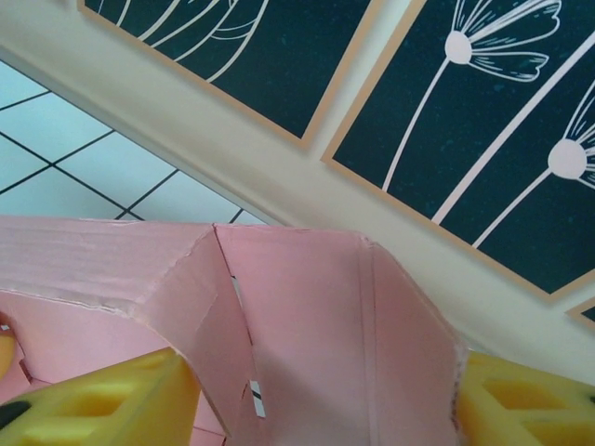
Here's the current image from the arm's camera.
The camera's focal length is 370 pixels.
Operator: What is the distance between the camera and the spot at (104, 155) in cm? Tell me briefly.
Robot: The depth at the spot at (104, 155) is 44.9 cm.
Operator: Can you tell how far the spot at (68, 372) is from the camera in cm? Use a full sentence.
Robot: By my estimate, the spot at (68, 372) is 18.7 cm from the camera.
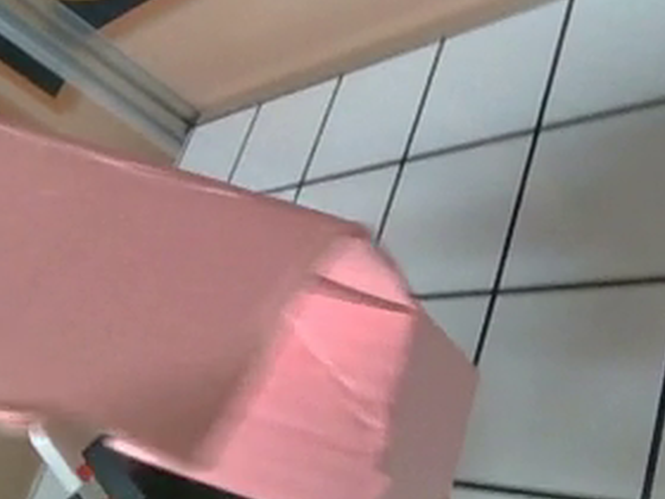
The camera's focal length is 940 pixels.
Operator: What is the distance between the camera and the spot at (514, 13) in cm? Tell me briefly.
Robot: The depth at the spot at (514, 13) is 60.1 cm.
Operator: Can you tell how far the spot at (497, 112) is from the camera in cm? Use a full sentence.
Robot: By my estimate, the spot at (497, 112) is 56.0 cm from the camera.
